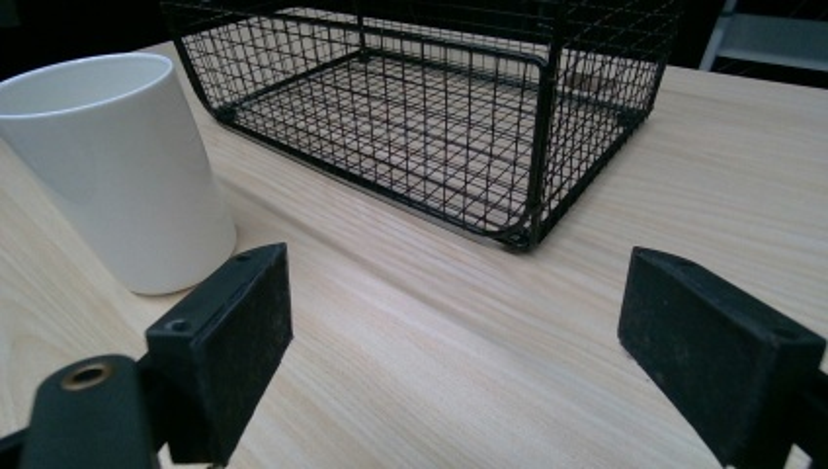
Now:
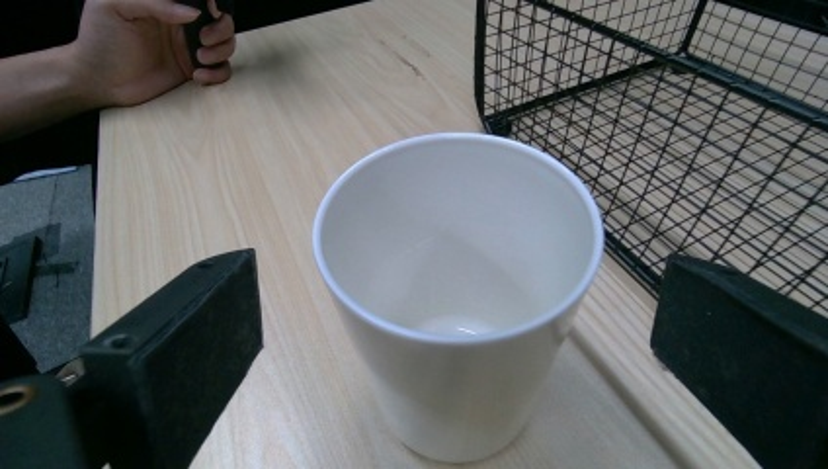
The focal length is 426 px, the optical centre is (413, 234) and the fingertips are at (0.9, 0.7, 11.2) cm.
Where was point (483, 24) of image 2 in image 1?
[179, 35]
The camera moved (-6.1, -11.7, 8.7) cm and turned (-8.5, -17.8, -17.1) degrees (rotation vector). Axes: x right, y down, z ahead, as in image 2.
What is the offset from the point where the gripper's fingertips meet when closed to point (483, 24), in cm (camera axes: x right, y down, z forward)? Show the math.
Same point in image 1: (179, 35)
Lens distortion: small
With the camera's turn undone = (179, 35) rotated by (8.5, 17.8, 17.1) degrees = (390, -67)
Disparity in x = 390 − 483 = -93 px
Pixels from centre = 390 − 413 = -23 px
Depth = (focal length × move right − pixels from centre × move ahead) / disparity = (426 × (-6.1) − (-23) × 8.7) / (-93) = (-2598.6 − (-200.1)) / (-93) = -2398.5 / (-93) = 25.8 cm
Right of the camera = (x − centre x) × depth / focal length = (483 − 413) × 25.8 / 426 = 4.2 cm
Down from the camera = (y − centre y) × depth / focal length = (24 − 234) × 25.8 / 426 = -12.7 cm
From the fingertips = (right, down, depth) − fingertips = (4.2, -12.7, 25.8) − (0.9, 0.7, 11.2) = (3.3, -13.4, 14.6) cm
Would closing now pinch that exact spot? no
